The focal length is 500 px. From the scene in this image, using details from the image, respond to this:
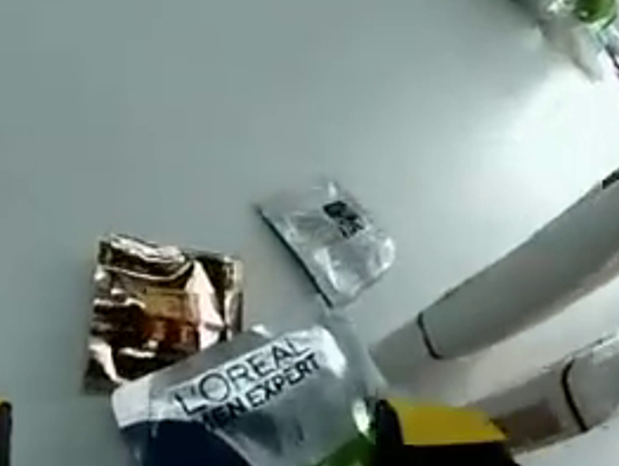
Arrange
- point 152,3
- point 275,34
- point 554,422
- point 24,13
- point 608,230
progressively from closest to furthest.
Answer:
point 608,230, point 554,422, point 24,13, point 152,3, point 275,34

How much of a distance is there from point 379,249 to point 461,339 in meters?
0.084

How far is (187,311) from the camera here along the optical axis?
0.195m

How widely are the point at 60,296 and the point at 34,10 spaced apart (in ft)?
0.582

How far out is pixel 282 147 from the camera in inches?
10.84

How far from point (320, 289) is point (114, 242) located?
98 millimetres

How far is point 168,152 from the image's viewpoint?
233mm

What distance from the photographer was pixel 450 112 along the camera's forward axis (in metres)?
0.406

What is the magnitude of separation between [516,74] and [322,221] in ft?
1.493

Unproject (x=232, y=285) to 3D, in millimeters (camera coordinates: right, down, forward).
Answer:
(-33, 23, 213)

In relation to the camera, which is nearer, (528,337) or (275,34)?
(528,337)

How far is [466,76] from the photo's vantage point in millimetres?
474

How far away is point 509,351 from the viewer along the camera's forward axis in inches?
11.43

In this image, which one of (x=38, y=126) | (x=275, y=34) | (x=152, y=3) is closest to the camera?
(x=38, y=126)

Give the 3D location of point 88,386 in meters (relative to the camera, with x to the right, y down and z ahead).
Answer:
(-0.076, 0.057, 0.161)

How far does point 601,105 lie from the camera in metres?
0.790

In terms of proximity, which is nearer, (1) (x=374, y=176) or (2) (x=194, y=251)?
(2) (x=194, y=251)

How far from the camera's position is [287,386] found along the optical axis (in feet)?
0.650

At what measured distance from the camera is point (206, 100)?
26.5 cm

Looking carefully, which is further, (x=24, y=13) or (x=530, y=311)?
(x=24, y=13)

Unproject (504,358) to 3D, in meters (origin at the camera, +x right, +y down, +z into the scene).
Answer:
(0.122, 0.077, 0.285)

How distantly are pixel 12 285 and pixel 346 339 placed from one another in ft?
0.485

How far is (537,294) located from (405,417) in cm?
9.7
